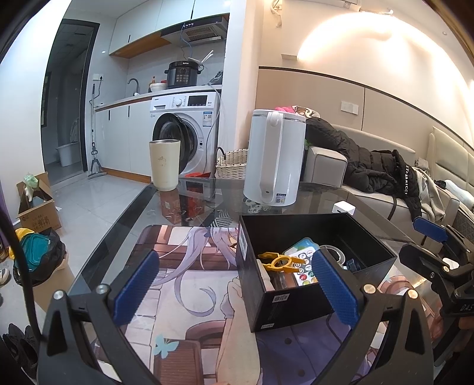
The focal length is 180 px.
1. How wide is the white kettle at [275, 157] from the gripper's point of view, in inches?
It measures about 5.4 inches.
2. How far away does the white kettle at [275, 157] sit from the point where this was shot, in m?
It's 0.337 meters away.
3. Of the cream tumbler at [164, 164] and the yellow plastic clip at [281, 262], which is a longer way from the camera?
My answer is the cream tumbler.
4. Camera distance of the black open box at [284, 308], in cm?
12.9 centimeters or so.
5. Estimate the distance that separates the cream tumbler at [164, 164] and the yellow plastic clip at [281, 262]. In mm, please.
I'd say 356 millimeters.
